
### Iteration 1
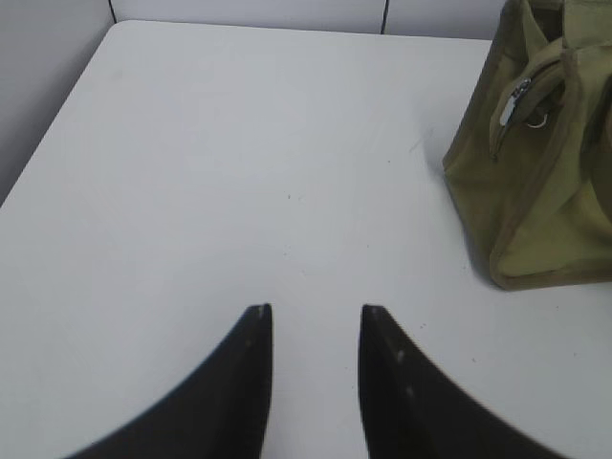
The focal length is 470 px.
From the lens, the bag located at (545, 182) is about 13.6 inches away.

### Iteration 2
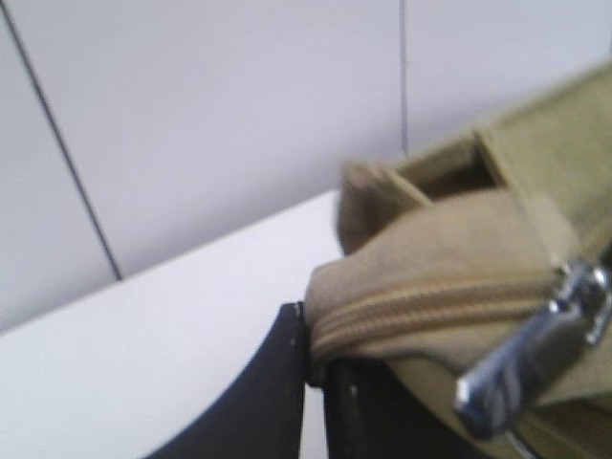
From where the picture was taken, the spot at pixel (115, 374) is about 12.4 inches away.
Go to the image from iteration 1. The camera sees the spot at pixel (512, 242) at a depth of 14.8 inches.
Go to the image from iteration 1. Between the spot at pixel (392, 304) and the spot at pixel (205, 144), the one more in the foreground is the spot at pixel (392, 304).

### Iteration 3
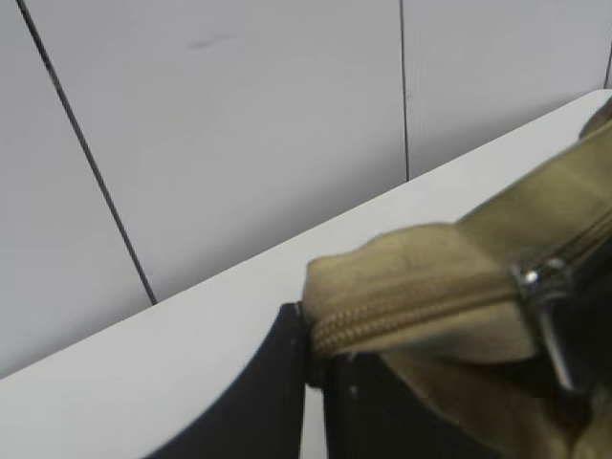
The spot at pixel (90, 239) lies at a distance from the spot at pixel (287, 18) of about 11.0 inches.
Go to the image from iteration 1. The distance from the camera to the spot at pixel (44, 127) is 22.2 inches.
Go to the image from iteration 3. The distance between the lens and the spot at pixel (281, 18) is 17.9 inches.
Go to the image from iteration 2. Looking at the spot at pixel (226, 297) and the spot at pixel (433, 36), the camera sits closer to the spot at pixel (226, 297).
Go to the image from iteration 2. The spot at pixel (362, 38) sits 19.0 inches from the camera.
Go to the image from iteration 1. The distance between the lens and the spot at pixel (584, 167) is 14.0 inches.
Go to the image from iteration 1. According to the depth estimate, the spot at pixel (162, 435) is 2.6 inches from the camera.
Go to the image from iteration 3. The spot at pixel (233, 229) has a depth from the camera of 20.6 inches.
